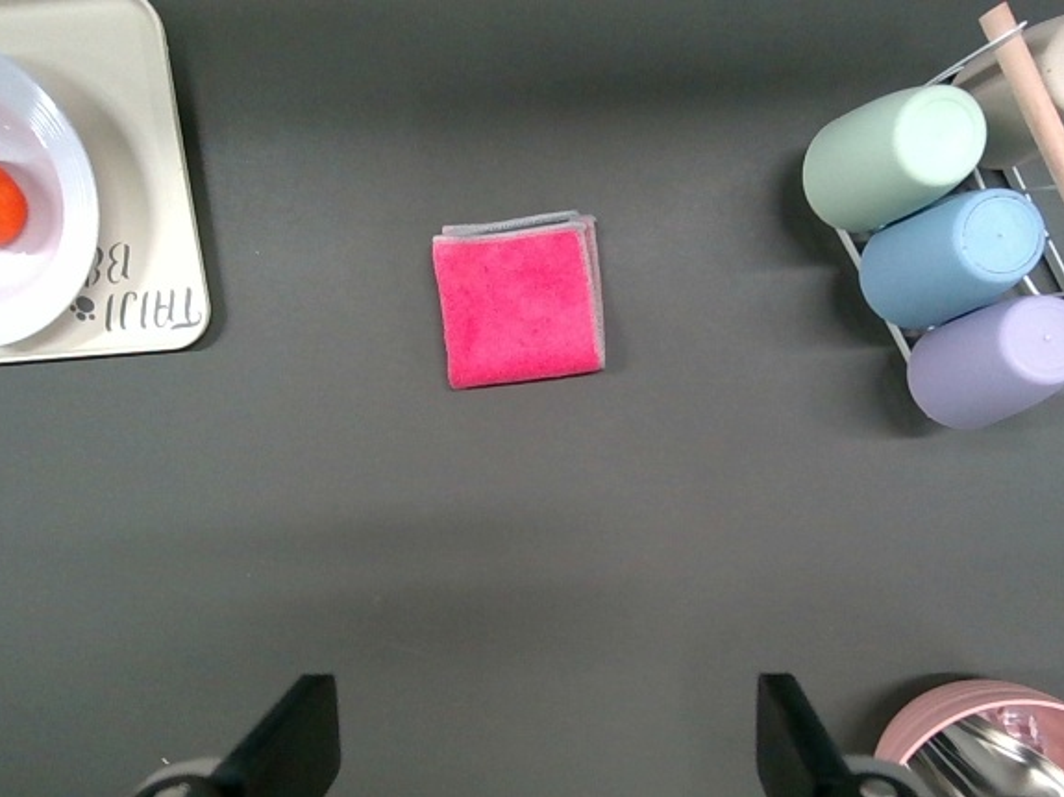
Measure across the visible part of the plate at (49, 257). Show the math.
Physical size ≈ 17.4 cm
Opposite edges: (41, 87), (41, 330)
Apparent size = 330 - 87 = 243 px
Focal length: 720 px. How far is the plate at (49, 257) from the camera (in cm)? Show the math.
Depth = focal length × physical size / apparent size = 720 × 17.4 / 243 = 51.6 cm
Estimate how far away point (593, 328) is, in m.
0.537
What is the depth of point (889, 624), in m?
0.590
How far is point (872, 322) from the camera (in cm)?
54.8
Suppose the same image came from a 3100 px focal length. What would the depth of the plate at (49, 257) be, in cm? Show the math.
Depth = focal length × physical size / apparent size = 3100 × 17.4 / 243 = 222.0 cm
